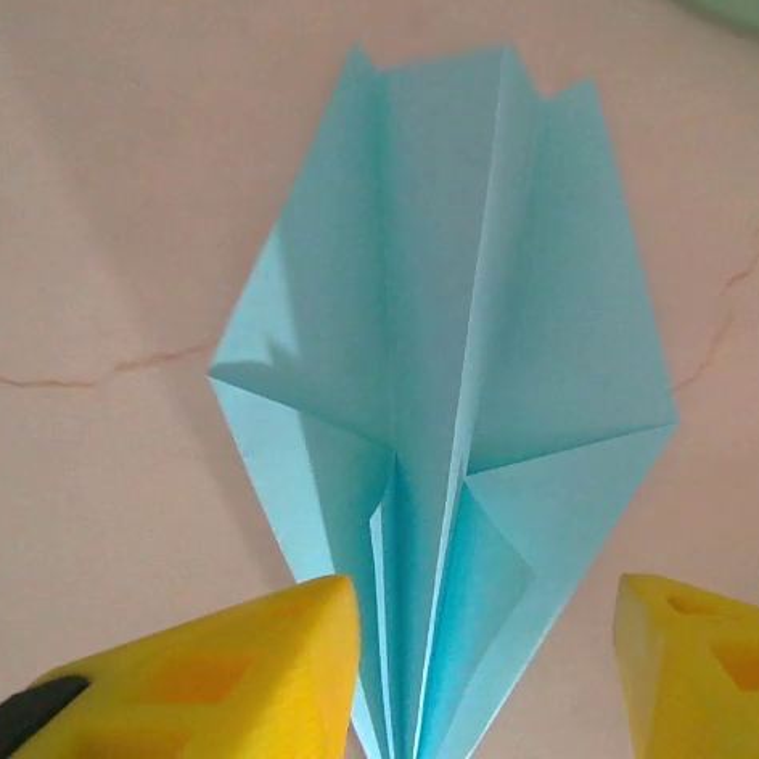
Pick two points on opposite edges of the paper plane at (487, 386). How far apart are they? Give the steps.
Physical size ≈ 11.8 cm
Opposite edges: (238, 449), (659, 343)
Size in the image = √((659 - 238)² + (449 - 343)²) = 434 px
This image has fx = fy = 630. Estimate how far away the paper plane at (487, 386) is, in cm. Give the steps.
Distance from the camera = focal length × physical size / size in the image = 630 × 11.8 / 434 = 17.1 cm
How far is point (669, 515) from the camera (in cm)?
18.2
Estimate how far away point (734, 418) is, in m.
0.185
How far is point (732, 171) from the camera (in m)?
0.188
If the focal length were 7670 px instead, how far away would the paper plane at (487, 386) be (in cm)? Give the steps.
Distance from the camera = focal length × physical size / size in the image = 7670 × 11.8 / 434 = 208.5 cm
